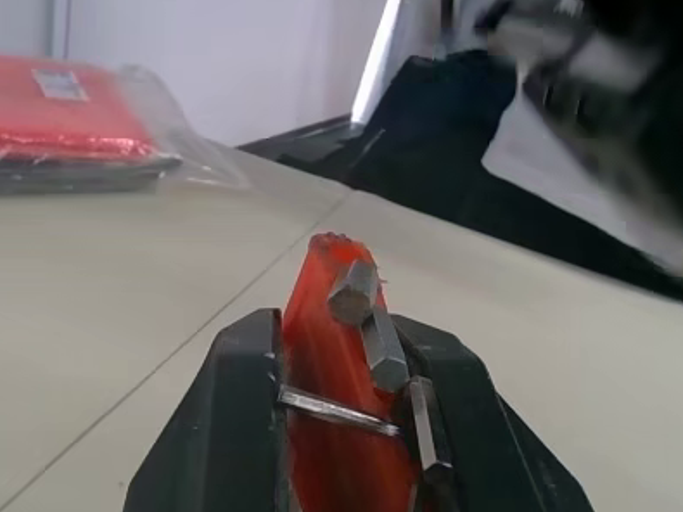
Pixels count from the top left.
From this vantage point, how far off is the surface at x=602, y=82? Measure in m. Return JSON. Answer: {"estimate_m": 0.124}
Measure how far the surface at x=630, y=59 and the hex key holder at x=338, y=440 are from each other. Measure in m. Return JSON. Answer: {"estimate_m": 0.086}
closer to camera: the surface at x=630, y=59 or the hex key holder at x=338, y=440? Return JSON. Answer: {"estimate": "hex key holder at x=338, y=440"}
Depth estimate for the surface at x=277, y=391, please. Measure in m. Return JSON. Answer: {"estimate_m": 0.071}
